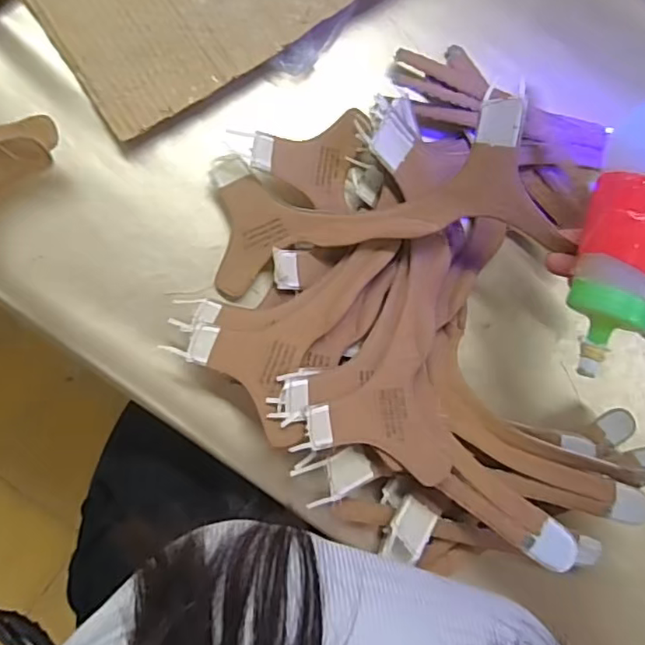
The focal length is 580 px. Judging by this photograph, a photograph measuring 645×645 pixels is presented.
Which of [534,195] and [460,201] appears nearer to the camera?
[460,201]

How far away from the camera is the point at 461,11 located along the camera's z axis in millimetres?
443

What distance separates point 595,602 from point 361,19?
504mm

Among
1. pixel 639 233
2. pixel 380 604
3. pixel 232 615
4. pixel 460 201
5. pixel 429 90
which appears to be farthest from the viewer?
pixel 429 90

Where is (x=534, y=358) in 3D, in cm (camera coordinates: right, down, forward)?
(16.6, 2.5, 45.5)

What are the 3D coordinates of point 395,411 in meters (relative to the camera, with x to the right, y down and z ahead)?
(0.049, 0.055, 0.390)

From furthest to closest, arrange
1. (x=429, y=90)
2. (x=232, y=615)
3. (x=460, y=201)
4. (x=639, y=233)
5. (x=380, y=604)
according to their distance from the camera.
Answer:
1. (x=429, y=90)
2. (x=460, y=201)
3. (x=639, y=233)
4. (x=380, y=604)
5. (x=232, y=615)

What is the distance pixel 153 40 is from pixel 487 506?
39.1 cm

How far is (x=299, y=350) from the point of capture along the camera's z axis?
39.4 centimetres

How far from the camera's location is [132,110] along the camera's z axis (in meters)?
0.395

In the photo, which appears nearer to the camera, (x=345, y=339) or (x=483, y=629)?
(x=483, y=629)

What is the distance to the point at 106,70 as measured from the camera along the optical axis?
0.393m

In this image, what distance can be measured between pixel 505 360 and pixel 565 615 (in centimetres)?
22.5

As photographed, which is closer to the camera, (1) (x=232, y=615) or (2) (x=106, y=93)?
(1) (x=232, y=615)

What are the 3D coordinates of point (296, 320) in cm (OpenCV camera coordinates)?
(-1.7, -0.4, 39.8)

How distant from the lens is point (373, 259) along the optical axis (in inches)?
15.91

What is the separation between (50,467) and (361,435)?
1.030 m

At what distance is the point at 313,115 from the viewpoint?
43.4 cm

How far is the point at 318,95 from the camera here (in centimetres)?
43.4

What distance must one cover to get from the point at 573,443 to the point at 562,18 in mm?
342

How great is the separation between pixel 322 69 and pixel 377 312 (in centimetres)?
19.5

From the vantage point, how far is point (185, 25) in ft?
1.302

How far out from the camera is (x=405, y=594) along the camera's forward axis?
0.283m
